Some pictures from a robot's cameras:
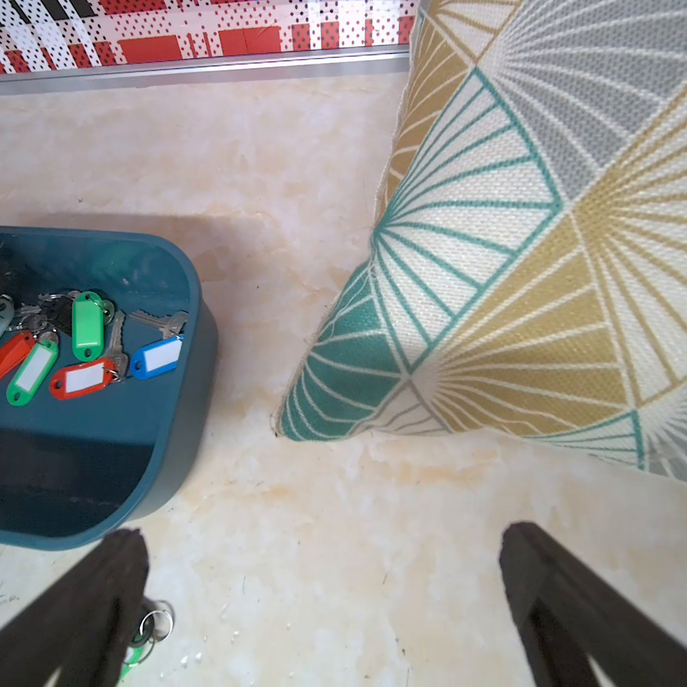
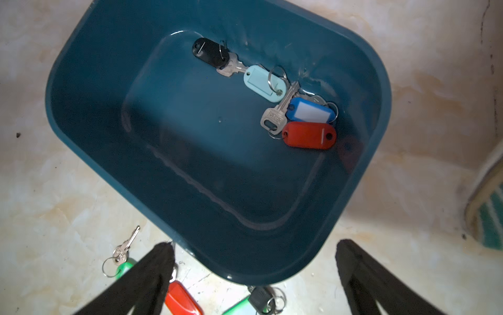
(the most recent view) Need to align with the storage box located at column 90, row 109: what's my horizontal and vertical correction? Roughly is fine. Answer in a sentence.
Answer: The gripper is lined up with the storage box located at column 90, row 109 once it moves 16 cm to the left and 5 cm up.
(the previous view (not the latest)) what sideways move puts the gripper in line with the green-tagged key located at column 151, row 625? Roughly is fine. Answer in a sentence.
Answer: The sideways correction needed to align the end effector with the green-tagged key located at column 151, row 625 is 10 cm to the left.
